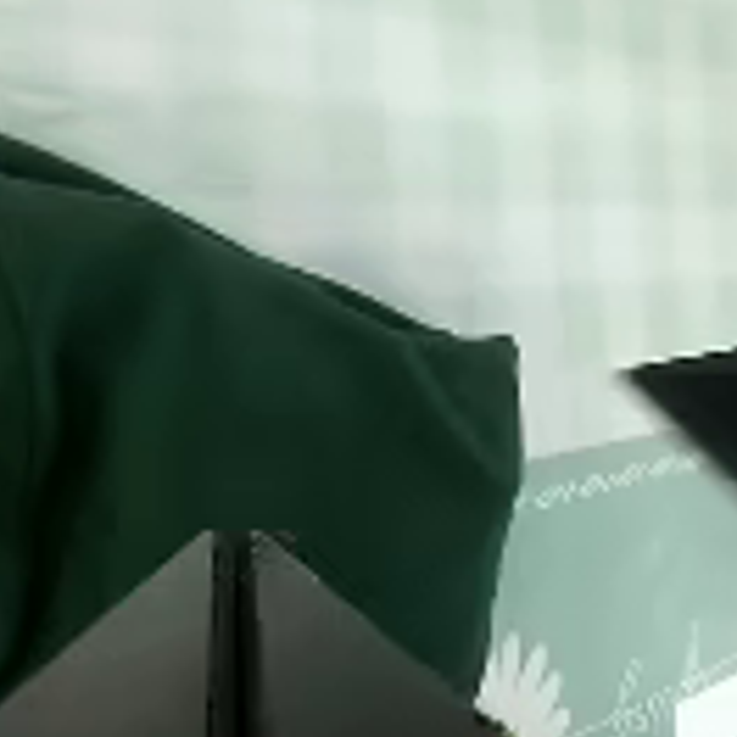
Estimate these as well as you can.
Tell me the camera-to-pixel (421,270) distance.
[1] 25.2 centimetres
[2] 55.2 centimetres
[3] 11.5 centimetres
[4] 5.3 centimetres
2

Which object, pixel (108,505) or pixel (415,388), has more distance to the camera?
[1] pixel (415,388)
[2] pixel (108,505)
1

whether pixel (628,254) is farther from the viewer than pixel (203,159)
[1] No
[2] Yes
2

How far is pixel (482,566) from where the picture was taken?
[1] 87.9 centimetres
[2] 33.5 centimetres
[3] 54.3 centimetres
3

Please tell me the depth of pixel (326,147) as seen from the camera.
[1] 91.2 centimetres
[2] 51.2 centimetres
2

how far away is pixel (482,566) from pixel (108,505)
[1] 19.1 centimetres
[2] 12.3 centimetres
1

